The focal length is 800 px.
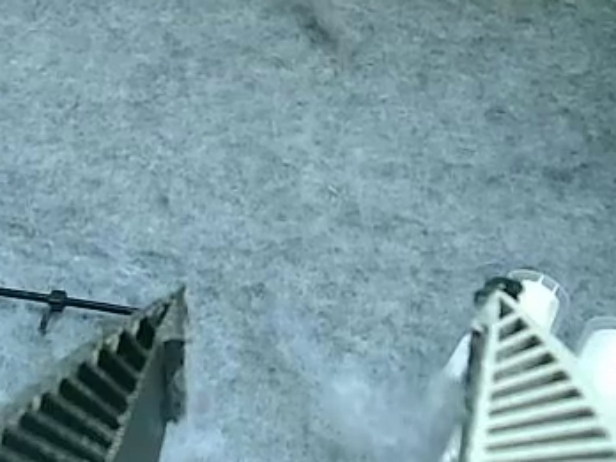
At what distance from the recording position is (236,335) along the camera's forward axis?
0.218 meters

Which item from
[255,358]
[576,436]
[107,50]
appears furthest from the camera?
[107,50]

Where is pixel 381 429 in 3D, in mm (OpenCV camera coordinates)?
(18, 50, 210)

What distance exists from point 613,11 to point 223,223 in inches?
6.37

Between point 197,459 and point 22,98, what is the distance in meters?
0.129

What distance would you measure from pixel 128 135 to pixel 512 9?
0.143 m

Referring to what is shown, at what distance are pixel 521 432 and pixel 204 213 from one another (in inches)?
5.75

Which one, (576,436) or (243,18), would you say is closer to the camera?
(576,436)

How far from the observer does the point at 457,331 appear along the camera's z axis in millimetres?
226

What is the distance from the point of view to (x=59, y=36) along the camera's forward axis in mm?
265

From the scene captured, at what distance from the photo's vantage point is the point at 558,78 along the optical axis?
27.6 cm

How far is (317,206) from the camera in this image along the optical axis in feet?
0.792

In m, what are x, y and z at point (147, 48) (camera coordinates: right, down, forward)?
(-0.054, -0.062, 0.266)

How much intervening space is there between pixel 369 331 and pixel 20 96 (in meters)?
0.134

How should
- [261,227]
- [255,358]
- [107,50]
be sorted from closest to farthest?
[255,358] → [261,227] → [107,50]

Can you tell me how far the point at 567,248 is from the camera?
243mm

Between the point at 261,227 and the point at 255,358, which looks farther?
the point at 261,227

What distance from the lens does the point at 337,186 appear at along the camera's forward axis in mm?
246

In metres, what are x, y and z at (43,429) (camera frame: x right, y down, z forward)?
(-0.032, 0.024, 0.096)

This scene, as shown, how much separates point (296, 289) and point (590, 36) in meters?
0.143

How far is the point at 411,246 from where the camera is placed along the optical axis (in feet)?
0.781

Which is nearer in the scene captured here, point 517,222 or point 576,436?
point 576,436

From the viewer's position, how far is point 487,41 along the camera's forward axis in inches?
11.07
